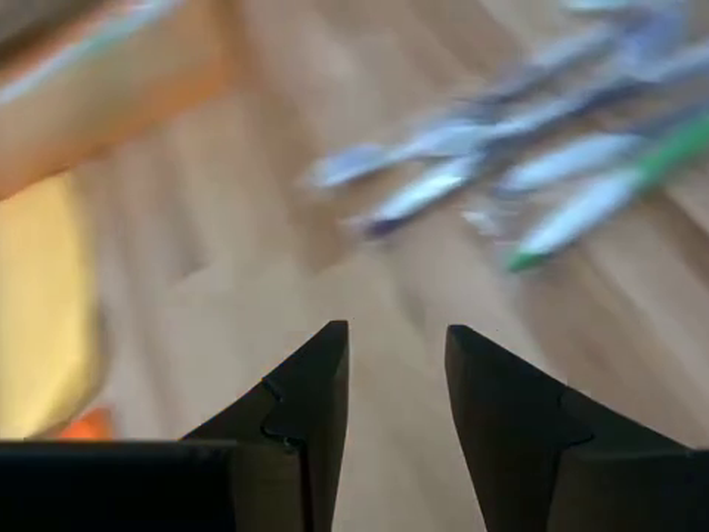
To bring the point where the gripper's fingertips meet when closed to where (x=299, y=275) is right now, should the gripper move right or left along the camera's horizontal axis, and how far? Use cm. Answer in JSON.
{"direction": "left", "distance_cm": 4.2}

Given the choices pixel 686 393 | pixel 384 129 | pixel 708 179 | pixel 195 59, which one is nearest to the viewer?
pixel 686 393

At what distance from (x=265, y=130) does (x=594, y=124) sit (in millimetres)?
201

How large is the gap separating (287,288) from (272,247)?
0.030 meters

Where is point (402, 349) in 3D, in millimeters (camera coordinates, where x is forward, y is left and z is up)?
(233, -24, -41)

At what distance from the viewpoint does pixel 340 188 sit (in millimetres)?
283

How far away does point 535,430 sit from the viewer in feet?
0.211

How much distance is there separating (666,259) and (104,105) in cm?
36.2

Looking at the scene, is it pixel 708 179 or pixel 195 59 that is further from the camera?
pixel 195 59

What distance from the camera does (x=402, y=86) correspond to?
0.975ft

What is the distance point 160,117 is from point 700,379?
1.213 feet

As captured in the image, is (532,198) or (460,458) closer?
(460,458)

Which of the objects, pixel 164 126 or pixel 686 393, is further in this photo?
pixel 164 126

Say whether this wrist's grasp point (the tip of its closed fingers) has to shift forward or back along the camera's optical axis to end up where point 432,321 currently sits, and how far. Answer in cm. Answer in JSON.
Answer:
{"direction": "forward", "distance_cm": 12.4}

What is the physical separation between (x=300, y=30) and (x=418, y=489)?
1.028 ft

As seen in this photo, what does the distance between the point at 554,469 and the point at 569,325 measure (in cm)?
16.7

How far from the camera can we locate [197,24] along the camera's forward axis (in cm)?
31.7

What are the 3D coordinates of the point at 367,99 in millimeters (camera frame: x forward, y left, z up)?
(303, -8, 105)

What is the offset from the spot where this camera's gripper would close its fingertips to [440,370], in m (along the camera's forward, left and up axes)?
(0.114, -0.029, -0.029)

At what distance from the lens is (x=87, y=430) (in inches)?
10.76

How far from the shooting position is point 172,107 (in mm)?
358

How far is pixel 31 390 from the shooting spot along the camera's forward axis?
0.298 metres

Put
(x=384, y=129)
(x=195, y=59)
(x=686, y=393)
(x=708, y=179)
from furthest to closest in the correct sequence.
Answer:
(x=195, y=59) > (x=384, y=129) > (x=708, y=179) > (x=686, y=393)

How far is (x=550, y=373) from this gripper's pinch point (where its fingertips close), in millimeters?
125

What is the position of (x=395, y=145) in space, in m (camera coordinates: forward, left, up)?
(0.281, -0.024, 0.070)

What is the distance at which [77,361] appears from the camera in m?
0.295

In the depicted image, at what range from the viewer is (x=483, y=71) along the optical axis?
0.280 meters
